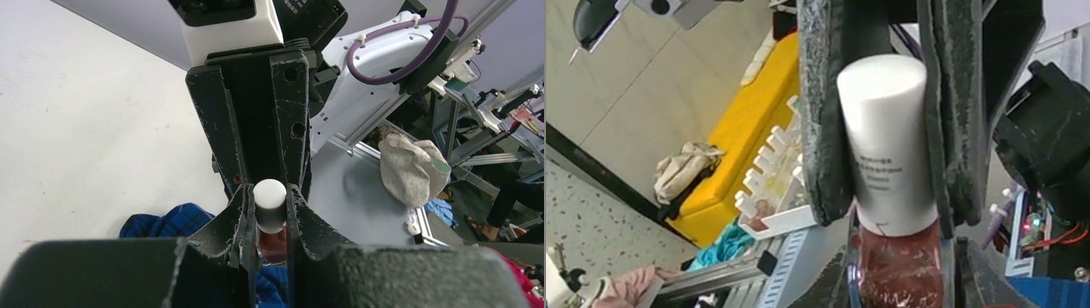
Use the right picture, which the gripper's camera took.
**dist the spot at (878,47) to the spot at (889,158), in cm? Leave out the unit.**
3.5

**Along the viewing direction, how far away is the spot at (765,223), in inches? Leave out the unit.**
34.0

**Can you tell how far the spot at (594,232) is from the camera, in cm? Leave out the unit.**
247.4

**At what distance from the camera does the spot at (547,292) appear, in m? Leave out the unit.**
0.910

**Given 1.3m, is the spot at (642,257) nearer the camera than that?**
no

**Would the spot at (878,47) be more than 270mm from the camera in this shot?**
no

